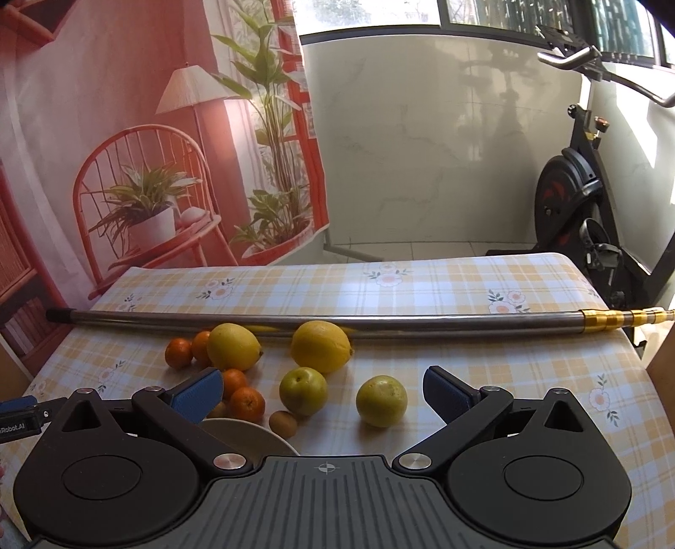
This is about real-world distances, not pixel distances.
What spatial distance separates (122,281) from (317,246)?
0.87 meters

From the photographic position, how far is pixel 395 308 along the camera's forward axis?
15.82 inches

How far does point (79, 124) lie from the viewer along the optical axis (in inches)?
19.37

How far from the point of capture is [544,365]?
11.06 inches

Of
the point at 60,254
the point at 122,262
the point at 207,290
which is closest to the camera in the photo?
the point at 207,290

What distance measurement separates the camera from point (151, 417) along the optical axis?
2.76 inches

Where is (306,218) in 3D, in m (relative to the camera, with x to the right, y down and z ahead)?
(-0.063, -0.296, 1.196)

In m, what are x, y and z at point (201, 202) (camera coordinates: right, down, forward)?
(-0.353, -0.269, 0.846)

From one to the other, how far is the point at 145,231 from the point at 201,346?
1.801ft

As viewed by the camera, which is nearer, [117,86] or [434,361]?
[434,361]

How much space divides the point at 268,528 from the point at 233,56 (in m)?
1.06

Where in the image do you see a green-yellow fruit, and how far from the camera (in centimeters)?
(303, 391), 27.6 centimeters

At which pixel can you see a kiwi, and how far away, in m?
[283, 423], 0.270 m

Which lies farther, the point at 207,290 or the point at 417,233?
the point at 417,233

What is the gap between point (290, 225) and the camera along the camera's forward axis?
1.15 meters

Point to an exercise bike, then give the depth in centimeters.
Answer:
[578, 203], 73.5 centimeters

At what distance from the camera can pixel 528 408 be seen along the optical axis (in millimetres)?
73

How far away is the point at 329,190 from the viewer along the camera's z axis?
53.12 inches

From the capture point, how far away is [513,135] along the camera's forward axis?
1.06 metres

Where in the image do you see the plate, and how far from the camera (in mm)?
[249,433], 262 mm

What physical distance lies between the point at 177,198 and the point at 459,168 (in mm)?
1123
